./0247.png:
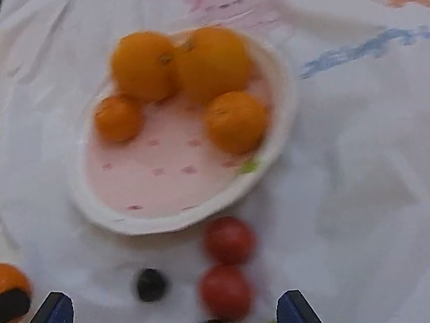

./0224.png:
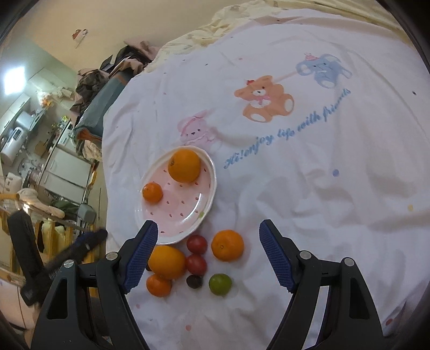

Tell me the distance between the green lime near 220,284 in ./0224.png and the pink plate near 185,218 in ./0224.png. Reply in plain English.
The distance from the green lime near 220,284 in ./0224.png to the pink plate near 185,218 in ./0224.png is 13.6 cm.
